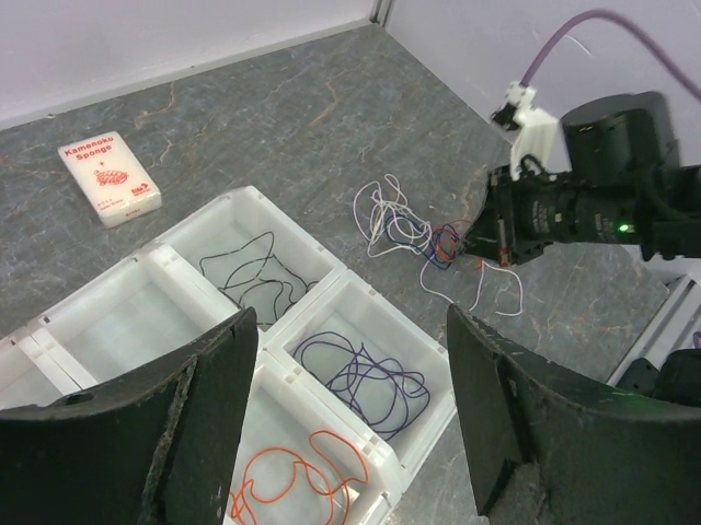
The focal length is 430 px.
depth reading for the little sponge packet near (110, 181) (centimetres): 48.2
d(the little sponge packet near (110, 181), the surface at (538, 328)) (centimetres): 55.2
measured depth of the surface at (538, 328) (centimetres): 55.9
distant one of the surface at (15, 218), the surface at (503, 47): surface at (503, 47)
